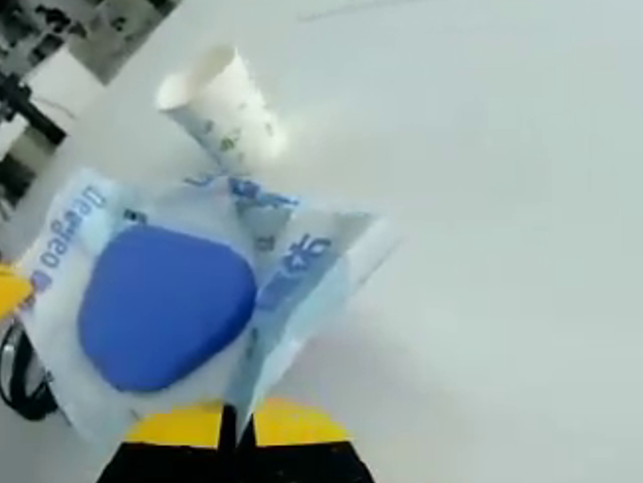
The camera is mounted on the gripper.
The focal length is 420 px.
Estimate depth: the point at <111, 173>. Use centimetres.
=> 42.9
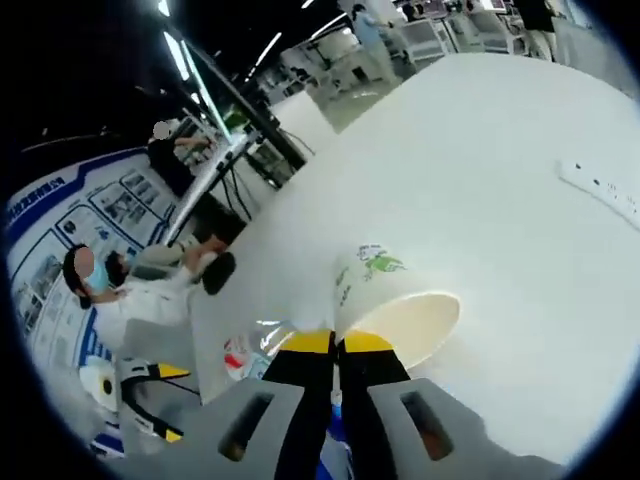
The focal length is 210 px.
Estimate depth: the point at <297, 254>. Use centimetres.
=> 29.6
